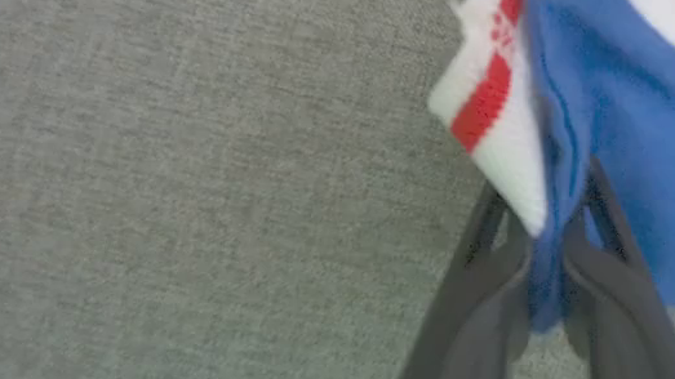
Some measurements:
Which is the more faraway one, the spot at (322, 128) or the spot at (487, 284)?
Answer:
The spot at (322, 128).
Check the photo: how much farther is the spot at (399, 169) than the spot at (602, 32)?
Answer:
3.3 cm.
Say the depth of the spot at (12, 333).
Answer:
14.2 cm.
